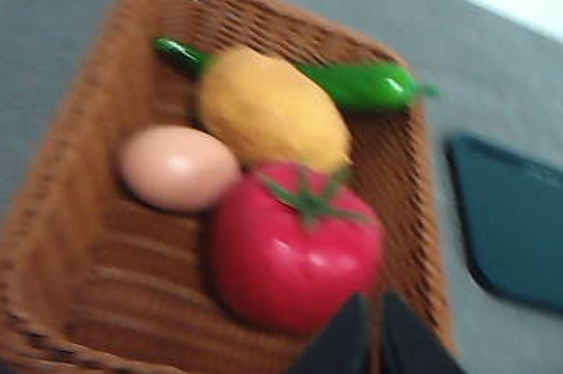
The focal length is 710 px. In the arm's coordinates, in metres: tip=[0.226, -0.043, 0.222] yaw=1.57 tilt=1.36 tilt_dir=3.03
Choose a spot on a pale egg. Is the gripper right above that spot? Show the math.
Pale egg: at (176, 168)
Spot straight below the gripper: below the picture
Error right in the picture ≈ -0.037 m
Error up in the picture ≈ 0.199 m
Picture right, in the arm's axes = (cos(yaw), sin(yaw)) = (cos(1.57), sin(1.57)) = (0.001, 1.000)
Picture up, in the arm's axes = (-sin(yaw), cos(yaw)) = (-1.000, 0.001)
Move = error right × picture right + error up × picture up = -0.037 × (0.001, 1.000) + 0.199 × (-1.000, 0.001) = (-0.199, -0.037) m
New position = tip + move = (0.226, -0.043) + (-0.199, -0.037) = (0.027, -0.080) m
Distance to move = √((-0.199)² + (-0.037)²) = 0.202 m
Lined up (within 0.02 m)? 0.202 ≥ 0.02, so no
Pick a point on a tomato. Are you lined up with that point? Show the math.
Tomato: at (294, 252)
Spot straight below the gripper: below the picture
Error right in the picture ≈ 0.022 m
Error up in the picture ≈ 0.144 m
Picture right, in the arm's axes = (cos(yaw), sin(yaw)) = (cos(1.57), sin(1.57)) = (0.001, 1.000)
Picture up, in the arm's axes = (-sin(yaw), cos(yaw)) = (-1.000, 0.001)
Move = error right × picture right + error up × picture up = 0.022 × (0.001, 1.000) + 0.144 × (-1.000, 0.001) = (-0.144, 0.022) m
New position = tip + move = (0.226, -0.043) + (-0.144, 0.022) = (0.082, -0.021) m
Distance to move = √((-0.144)² + 0.022²) = 0.146 m
Lined up (within 0.02 m)? 0.146 ≥ 0.02, so no
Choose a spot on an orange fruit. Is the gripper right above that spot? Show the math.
Orange fruit: at (274, 107)
Spot straight below the gripper: below the picture
Error right in the picture ≈ -0.001 m
Error up in the picture ≈ 0.248 m
Picture right, in the arm's axes = (cos(yaw), sin(yaw)) = (cos(1.57), sin(1.57)) = (0.001, 1.000)
Picture up, in the arm's axes = (-sin(yaw), cos(yaw)) = (-1.000, 0.001)
Move = error right × picture right + error up × picture up = -0.001 × (0.001, 1.000) + 0.248 × (-1.000, 0.001) = (-0.248, -0.001) m
New position = tip + move = (0.226, -0.043) + (-0.248, -0.001) = (-0.022, -0.044) m
Distance to move = √((-0.248)² + (-0.001)²) = 0.248 m
Lined up (within 0.02 m)? 0.248 ≥ 0.02, so no
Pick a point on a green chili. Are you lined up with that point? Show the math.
Green chili: at (360, 87)
Spot straight below the gripper: below the picture
Error right in the picture ≈ 0.050 m
Error up in the picture ≈ 0.310 m
Picture right, in the arm's axes = (cos(yaw), sin(yaw)) = (cos(1.57), sin(1.57)) = (0.001, 1.000)
Picture up, in the arm's axes = (-sin(yaw), cos(yaw)) = (-1.000, 0.001)
Move = error right × picture right + error up × picture up = 0.050 × (0.001, 1.000) + 0.310 × (-1.000, 0.001) = (-0.310, 0.050) m
New position = tip + move = (0.226, -0.043) + (-0.310, 0.050) = (-0.084, 0.007) m
Distance to move = √((-0.310)² + 0.050²) = 0.314 m
Lined up (within 0.02 m)? 0.314 ≥ 0.02, so no
